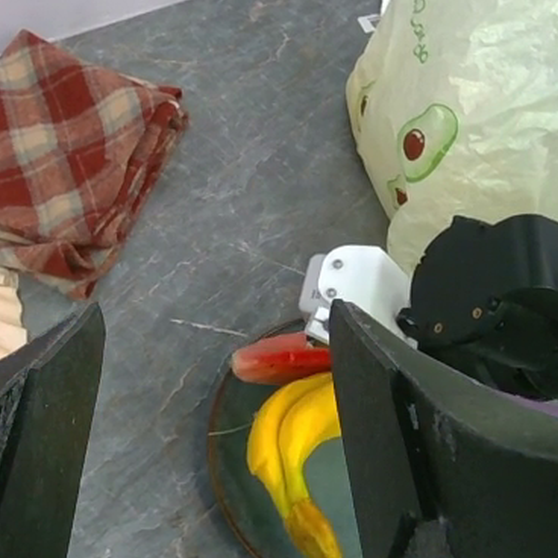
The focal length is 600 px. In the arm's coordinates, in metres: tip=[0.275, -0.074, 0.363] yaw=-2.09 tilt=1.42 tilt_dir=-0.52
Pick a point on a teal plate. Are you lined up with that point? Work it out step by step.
Teal plate: at (244, 501)
Spot straight below the gripper: (215, 498)
Offset right in the picture ≈ 0.021 m
Offset up in the picture ≈ -0.001 m
Picture right, in the arm's axes = (cos(yaw), sin(yaw)) = (cos(-2.09), sin(-2.09)) = (-0.496, -0.868)
Picture up, in the arm's axes = (-sin(yaw), cos(yaw)) = (0.868, -0.496)
Move = offset right * picture right + offset up * picture up = 0.021 * (-0.496, -0.868) + (-0.001) * (0.868, -0.496) = (-0.011, -0.018) m
New position = tip + move = (0.275, -0.074) + (-0.011, -0.018) = (0.264, -0.092) m
Length of the move = sqrt((-0.011)^2 + (-0.018)^2) = 0.021 m
Lined up (within 0.02 m)? 0.021 >= 0.02, so no
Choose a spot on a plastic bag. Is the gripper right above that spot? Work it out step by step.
Plastic bag: at (523, 73)
Spot straight below the gripper: (215, 498)
Offset right in the picture ≈ 0.192 m
Offset up in the picture ≈ 0.219 m
Picture right, in the arm's axes = (cos(yaw), sin(yaw)) = (cos(-2.09), sin(-2.09)) = (-0.496, -0.868)
Picture up, in the arm's axes = (-sin(yaw), cos(yaw)) = (0.868, -0.496)
Move = offset right * picture right + offset up * picture up = 0.192 * (-0.496, -0.868) + 0.219 * (0.868, -0.496) = (0.095, -0.275) m
New position = tip + move = (0.275, -0.074) + (0.095, -0.275) = (0.370, -0.349) m
Length of the move = sqrt(0.095^2 + (-0.275)^2) = 0.291 m
Lined up (within 0.02 m)? 0.291 >= 0.02, so no
